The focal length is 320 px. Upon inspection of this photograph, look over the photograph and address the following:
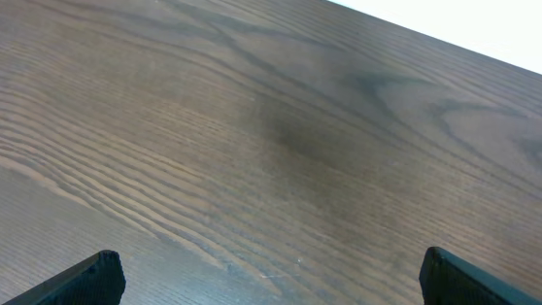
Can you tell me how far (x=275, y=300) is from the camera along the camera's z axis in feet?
0.990

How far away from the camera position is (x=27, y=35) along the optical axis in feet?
1.244

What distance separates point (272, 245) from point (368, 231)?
99 millimetres

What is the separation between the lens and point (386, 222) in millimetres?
327

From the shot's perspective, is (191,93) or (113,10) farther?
(113,10)

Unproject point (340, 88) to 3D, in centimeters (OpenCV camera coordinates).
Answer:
(8.1, -7.4, 36.9)

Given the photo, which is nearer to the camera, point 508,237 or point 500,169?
point 508,237

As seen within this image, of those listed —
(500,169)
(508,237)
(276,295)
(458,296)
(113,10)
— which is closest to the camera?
(458,296)

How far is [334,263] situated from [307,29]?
0.275 metres

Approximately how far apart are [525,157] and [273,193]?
282 millimetres

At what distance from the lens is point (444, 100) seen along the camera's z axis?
14.52 inches

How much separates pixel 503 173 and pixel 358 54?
207 mm

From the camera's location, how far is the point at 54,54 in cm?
37.3

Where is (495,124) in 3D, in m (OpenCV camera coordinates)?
(0.256, -0.032, 0.362)

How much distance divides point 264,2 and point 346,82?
14.9cm

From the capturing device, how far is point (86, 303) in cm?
7.8

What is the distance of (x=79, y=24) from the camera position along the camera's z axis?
0.386 metres

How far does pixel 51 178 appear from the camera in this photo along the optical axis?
0.329 meters

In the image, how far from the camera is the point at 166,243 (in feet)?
1.030

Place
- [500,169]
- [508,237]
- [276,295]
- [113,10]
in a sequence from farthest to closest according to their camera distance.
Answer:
1. [113,10]
2. [500,169]
3. [508,237]
4. [276,295]

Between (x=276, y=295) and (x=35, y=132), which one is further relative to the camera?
(x=35, y=132)

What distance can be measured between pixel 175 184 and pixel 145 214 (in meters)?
0.043

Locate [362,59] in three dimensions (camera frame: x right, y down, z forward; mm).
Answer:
(110, -112, 382)
